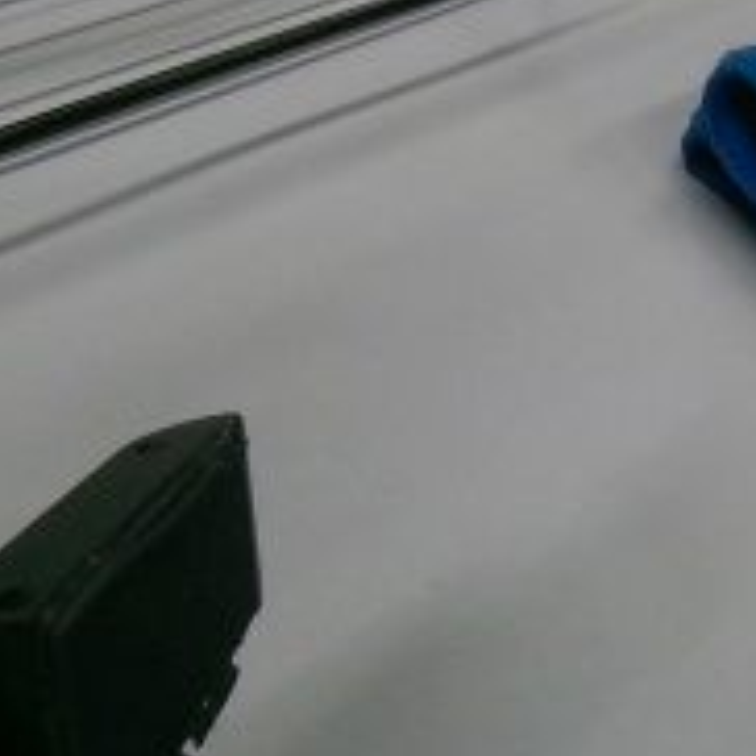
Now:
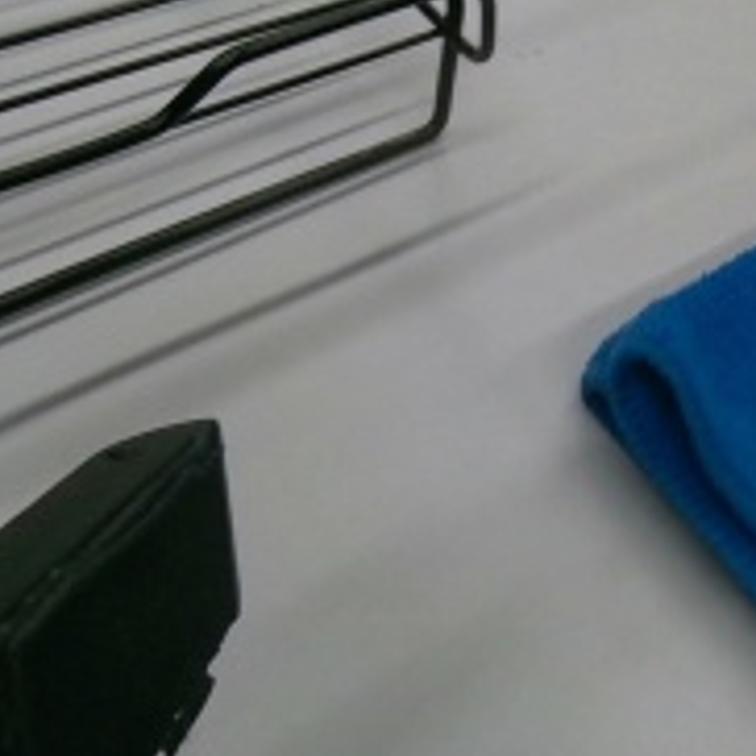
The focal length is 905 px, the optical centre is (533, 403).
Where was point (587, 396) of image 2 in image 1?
[684, 147]
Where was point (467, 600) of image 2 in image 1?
[596, 295]
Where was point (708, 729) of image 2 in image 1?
out of view
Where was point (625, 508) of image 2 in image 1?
[729, 235]
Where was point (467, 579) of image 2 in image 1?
[594, 281]
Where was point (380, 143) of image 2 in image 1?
out of view
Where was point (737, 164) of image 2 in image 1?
out of view
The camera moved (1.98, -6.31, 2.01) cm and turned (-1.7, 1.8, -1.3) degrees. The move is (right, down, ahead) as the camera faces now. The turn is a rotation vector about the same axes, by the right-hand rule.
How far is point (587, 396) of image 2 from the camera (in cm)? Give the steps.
Match in image 1: (684, 147)
Lens distortion: small
Corrected for the turn = (684, 147) rotated by (1.7, -1.8, 1.3) degrees = (662, 122)
Shift in y = 122 - 396 = -274 px
Pixels from centre = 122 - 403 = -281 px
Depth = (focal length * move down - pixels from centre * move ahead) / shift = (905 * (-6.31) - (-281) * 2.01) / (-274) = (-5710.55 - (-564.81)) / (-274) = -5145.74 / (-274) = 18.8 cm
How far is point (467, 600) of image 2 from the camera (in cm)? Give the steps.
Match in image 1: (596, 295)
Lens distortion: small
Corrected for the turn = (596, 295) rotated by (1.7, -1.8, 1.3) degrees = (570, 269)
Shift in y = 269 - 600 = -331 px
Pixels from centre = 269 - 403 = -134 px
Depth = (focal length * move down - pixels from centre * move ahead) / shift = (905 * (-6.31) - (-134) * 2.01) / (-331) = (-5710.55 - (-269.34)) / (-331) = -5441.21 / (-331) = 16.4 cm
